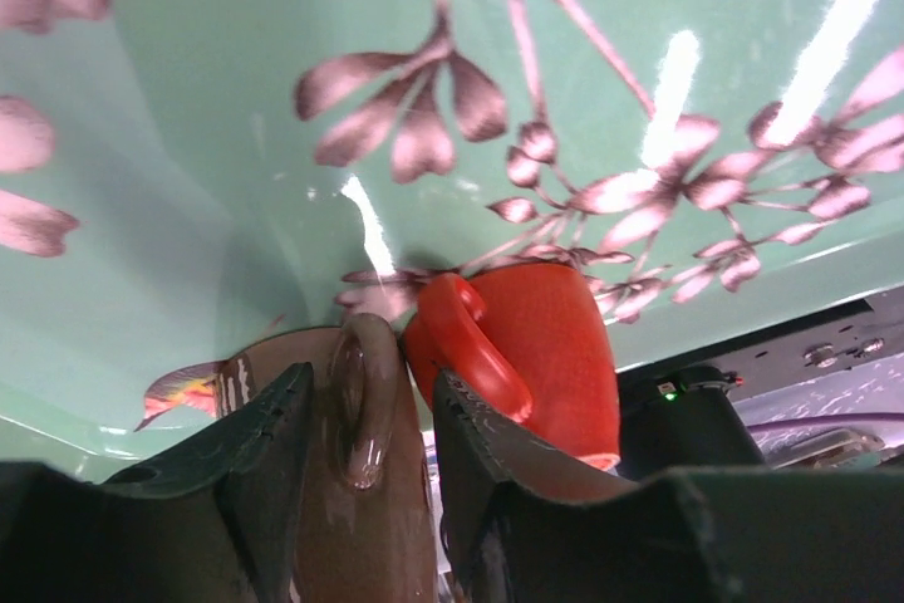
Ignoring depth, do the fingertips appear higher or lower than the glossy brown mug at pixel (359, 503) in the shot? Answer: The fingertips are higher in the shot.
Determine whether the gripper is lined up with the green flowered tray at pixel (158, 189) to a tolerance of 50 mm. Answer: no
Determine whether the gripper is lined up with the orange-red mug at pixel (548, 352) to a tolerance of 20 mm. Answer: no
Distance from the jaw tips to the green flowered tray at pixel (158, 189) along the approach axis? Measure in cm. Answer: Something like 0.8 cm.
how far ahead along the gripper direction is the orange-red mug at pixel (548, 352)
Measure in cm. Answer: Approximately 0.6 cm.
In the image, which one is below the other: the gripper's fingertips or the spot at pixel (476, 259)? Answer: In the image, the gripper's fingertips are below the spot at pixel (476, 259).
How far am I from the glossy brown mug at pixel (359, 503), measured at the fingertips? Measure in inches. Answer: Estimated at 1.3 in.
